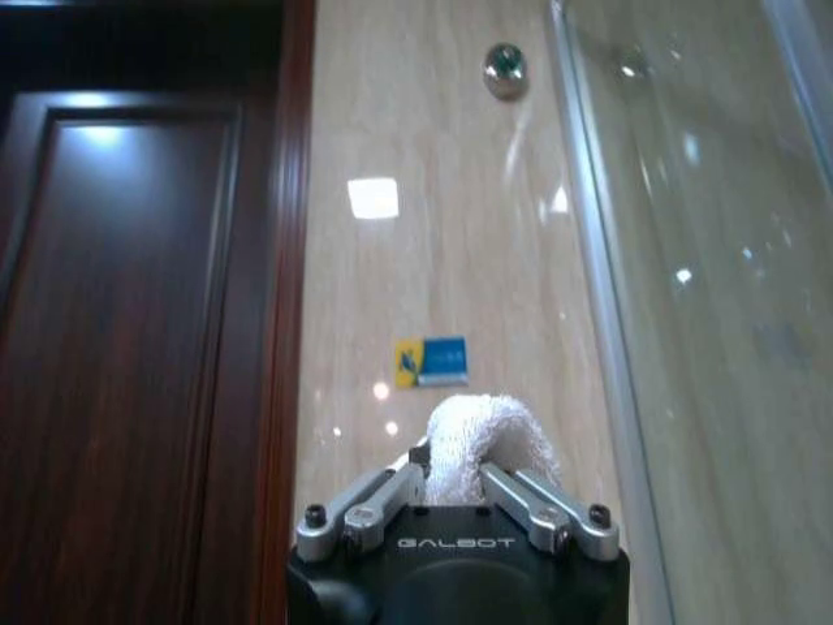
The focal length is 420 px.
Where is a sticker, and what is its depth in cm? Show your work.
Location: (426, 361)
Edge pixels: (396, 364), (465, 360)
Apparent span = sqrt((465 - 396)^2 + (364 - 360)^2) = 69 px
Actual span ≈ 11.2 cm
Distance from the camera = focal length * actual span / apparent span = 420 * 11.2 / 69 = 68.2 cm
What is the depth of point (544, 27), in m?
0.89
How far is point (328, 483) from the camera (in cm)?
64.2
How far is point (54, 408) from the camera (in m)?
0.77
